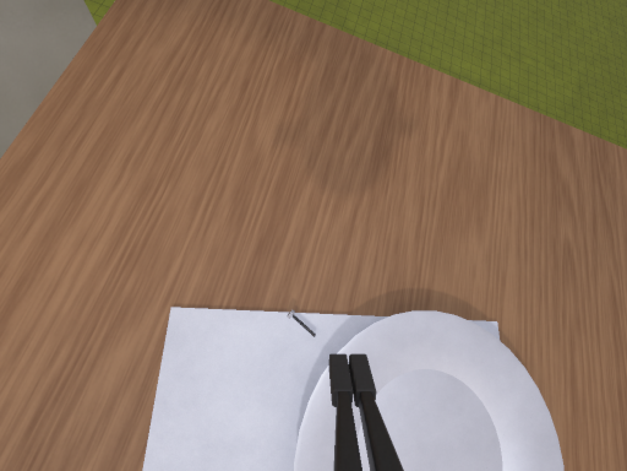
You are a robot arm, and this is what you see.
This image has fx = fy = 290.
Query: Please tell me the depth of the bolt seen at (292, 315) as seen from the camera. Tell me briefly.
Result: 22.5 centimeters or so.
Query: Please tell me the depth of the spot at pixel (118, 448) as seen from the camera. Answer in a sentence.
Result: It's 18.7 centimeters away.
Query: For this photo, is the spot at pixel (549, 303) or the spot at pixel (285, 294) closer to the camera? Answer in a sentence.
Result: The spot at pixel (285, 294) is closest.
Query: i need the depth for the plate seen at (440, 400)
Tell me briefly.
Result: About 23.4 centimeters from the camera.
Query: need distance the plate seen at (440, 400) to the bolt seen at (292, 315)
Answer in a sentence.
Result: It's about 13.9 centimeters.
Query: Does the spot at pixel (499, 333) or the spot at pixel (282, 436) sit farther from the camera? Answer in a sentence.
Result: The spot at pixel (499, 333) sits farther back.
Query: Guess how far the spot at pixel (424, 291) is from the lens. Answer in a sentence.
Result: The depth is 26.5 centimeters.
